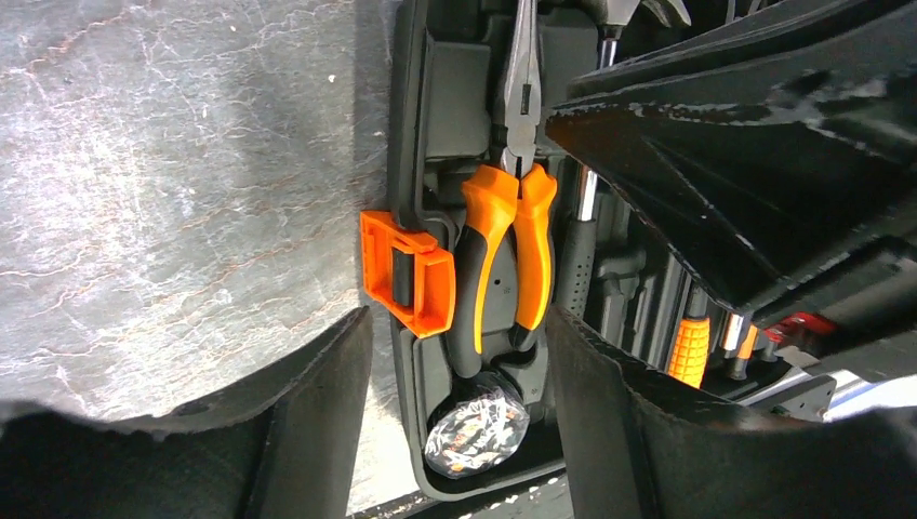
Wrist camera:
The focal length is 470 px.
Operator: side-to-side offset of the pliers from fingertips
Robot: right 1.9 cm
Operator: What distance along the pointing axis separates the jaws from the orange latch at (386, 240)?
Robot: 4.1 cm
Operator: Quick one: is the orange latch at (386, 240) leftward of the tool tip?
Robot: yep
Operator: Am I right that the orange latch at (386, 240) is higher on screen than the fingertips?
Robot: yep
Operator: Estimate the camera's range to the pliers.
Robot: 17.6 cm
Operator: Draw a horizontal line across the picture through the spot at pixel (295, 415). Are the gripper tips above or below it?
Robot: above
